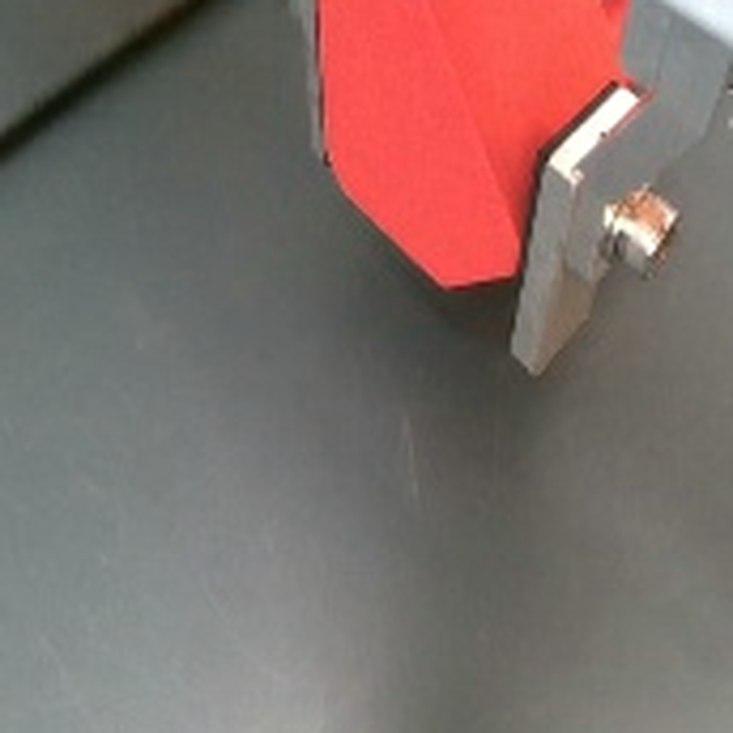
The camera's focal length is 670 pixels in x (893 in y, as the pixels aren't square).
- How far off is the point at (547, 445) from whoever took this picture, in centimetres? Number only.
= 15.0
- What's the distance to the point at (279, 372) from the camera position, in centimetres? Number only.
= 16.2
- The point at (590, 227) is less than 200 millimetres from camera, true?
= yes
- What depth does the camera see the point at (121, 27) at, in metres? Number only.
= 0.207
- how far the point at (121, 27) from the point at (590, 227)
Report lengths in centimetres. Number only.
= 16.1
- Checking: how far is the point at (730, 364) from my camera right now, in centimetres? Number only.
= 15.6
